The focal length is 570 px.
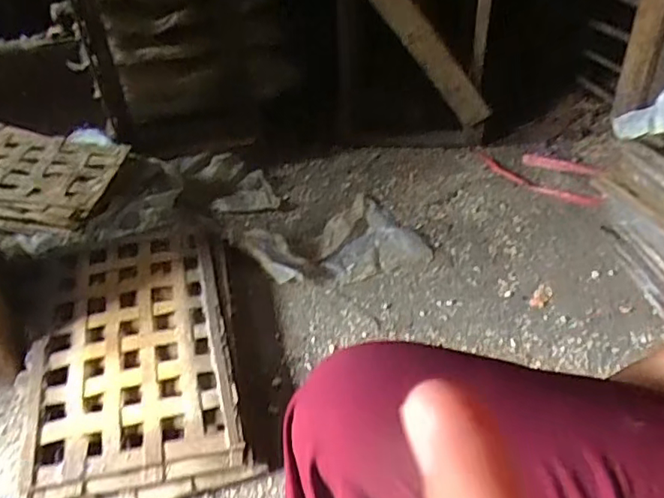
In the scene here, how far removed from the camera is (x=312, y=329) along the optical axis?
1.120 m

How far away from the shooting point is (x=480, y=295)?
3.804 feet

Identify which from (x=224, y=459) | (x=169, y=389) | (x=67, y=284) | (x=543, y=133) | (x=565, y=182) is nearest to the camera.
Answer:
(x=224, y=459)

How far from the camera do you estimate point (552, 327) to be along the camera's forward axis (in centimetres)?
109.0

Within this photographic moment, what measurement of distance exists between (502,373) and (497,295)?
758mm

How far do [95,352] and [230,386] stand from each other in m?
0.250

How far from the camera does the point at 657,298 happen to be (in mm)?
1111

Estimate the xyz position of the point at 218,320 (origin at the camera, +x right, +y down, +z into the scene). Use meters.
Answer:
(-0.209, 0.132, 1.040)

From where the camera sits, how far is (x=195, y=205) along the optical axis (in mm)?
1361

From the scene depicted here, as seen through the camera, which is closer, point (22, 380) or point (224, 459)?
point (224, 459)

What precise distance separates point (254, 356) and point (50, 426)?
348mm

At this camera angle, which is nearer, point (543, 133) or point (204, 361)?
point (204, 361)

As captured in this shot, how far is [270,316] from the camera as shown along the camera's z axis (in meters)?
1.135

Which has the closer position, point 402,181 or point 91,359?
point 91,359

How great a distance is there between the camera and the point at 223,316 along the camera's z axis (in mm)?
1059

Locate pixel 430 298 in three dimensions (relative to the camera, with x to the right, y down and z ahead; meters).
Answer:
(0.196, 0.100, 1.160)

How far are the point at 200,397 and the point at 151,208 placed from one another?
519 mm

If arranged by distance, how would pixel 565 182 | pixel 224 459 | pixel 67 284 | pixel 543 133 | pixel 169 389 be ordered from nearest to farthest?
pixel 224 459 < pixel 169 389 < pixel 67 284 < pixel 565 182 < pixel 543 133

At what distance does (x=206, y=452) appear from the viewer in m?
0.854

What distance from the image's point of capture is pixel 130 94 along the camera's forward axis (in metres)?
1.522

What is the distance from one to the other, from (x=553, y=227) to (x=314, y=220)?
542 mm

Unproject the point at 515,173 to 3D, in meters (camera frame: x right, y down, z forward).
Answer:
(0.466, -0.193, 1.489)

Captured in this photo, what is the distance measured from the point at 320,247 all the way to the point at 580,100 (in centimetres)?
90.5
